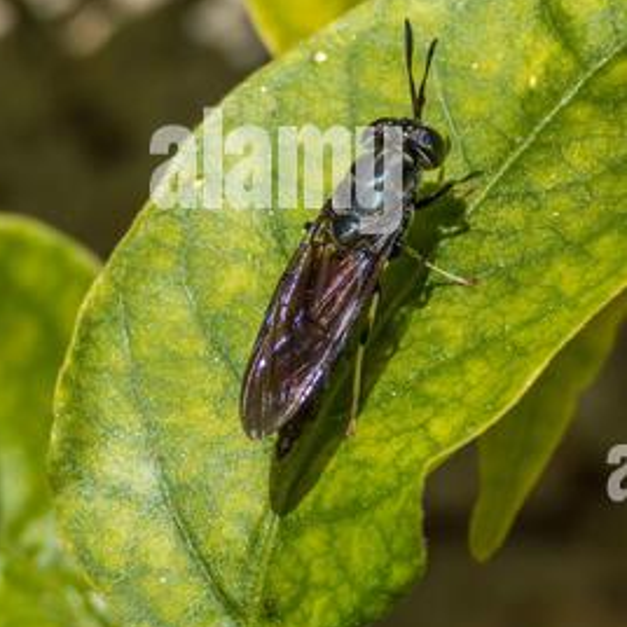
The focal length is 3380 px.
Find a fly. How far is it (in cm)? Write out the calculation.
Location: (340, 274)
Edges: (260, 438), (433, 40)
Span in pixels = √((433 − 260)² + (438 − 40)²) = 434 px
Real span ≈ 2.0 cm
Depth = focal length × real span / span in pixels = 3380 × 2.0 / 434 = 15.6 cm
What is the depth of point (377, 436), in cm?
14.4
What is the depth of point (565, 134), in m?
0.143
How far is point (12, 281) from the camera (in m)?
0.173
